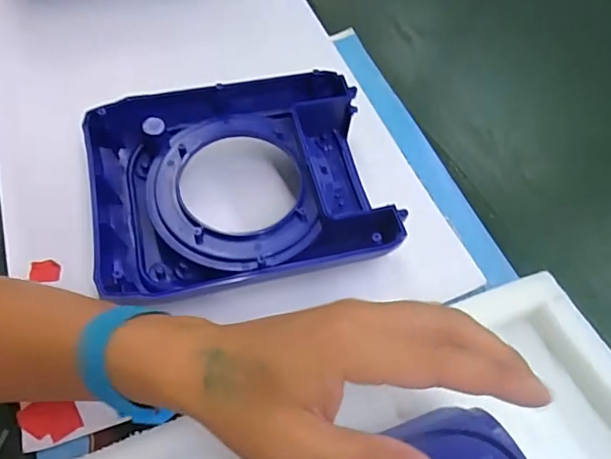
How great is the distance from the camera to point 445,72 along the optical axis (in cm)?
134.5

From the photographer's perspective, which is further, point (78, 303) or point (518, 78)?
point (518, 78)

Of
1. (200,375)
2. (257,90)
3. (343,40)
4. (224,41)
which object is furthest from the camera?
(224,41)

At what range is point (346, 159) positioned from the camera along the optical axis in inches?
18.07

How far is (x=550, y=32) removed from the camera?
3.797ft

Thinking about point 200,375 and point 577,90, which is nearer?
point 200,375

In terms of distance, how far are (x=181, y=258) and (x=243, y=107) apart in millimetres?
150

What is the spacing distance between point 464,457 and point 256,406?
13.1cm

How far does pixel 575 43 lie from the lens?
1.150 m

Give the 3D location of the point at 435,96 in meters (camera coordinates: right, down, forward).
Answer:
(0.360, -0.369, 1.386)

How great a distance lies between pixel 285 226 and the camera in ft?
1.243

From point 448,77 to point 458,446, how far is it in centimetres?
125.0

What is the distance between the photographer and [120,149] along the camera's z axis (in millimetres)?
422

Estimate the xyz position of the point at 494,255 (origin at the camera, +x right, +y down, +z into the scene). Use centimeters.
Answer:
(15.5, 2.1, 41.0)

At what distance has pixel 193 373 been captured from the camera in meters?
0.230

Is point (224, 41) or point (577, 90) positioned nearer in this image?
point (224, 41)

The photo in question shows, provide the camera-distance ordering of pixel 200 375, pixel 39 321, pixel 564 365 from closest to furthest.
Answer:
pixel 200 375 < pixel 39 321 < pixel 564 365

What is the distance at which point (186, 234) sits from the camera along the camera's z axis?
0.368 m

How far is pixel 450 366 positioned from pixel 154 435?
7.21 inches

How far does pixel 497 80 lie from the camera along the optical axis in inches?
49.21

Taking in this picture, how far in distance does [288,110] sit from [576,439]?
334 mm

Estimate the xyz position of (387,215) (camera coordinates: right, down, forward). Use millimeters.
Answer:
(61, -11, 373)
